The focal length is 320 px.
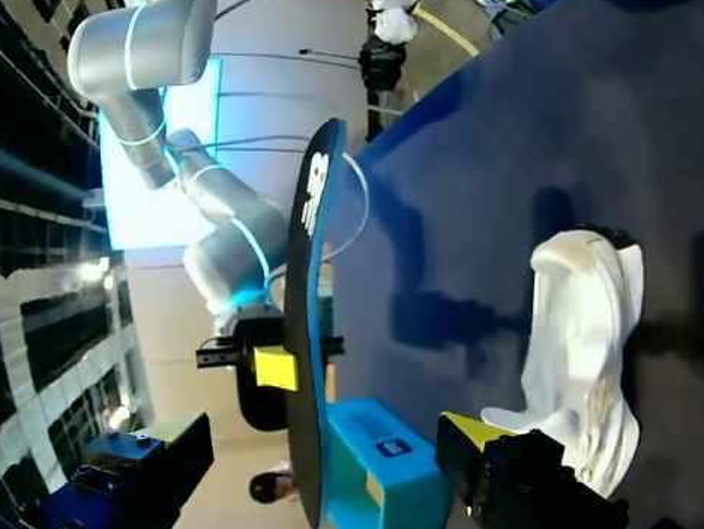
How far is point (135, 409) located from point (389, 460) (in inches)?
323.25

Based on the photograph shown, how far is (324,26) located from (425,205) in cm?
237.6

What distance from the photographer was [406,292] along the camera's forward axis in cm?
62.1

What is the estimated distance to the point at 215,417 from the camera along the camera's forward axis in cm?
226.1

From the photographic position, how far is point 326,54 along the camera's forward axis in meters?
2.093

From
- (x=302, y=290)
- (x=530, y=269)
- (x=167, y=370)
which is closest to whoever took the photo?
(x=302, y=290)

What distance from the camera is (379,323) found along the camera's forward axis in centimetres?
73.3

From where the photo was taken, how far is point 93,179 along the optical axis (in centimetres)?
470.9

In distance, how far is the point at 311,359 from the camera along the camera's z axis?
0.152 meters

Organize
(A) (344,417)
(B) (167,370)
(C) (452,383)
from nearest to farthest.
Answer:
(C) (452,383) → (A) (344,417) → (B) (167,370)

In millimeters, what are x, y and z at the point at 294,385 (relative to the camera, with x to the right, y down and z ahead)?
(-34, 72, 178)

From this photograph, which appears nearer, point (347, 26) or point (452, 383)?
point (452, 383)

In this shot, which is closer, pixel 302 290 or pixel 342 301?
pixel 302 290

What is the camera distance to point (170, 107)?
1.263 meters

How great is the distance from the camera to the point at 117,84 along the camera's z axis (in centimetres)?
26.0

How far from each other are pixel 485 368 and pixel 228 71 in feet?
7.889

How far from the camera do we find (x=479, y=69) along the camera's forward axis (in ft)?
1.274

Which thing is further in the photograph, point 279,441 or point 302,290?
point 279,441

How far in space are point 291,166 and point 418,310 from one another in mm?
1823

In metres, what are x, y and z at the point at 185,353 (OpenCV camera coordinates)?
(-1.264, 0.662, 2.107)

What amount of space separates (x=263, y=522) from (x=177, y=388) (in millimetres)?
1262

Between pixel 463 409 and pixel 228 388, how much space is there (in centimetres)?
229.1

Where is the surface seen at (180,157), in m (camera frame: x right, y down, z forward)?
(-0.351, -0.235, 0.571)
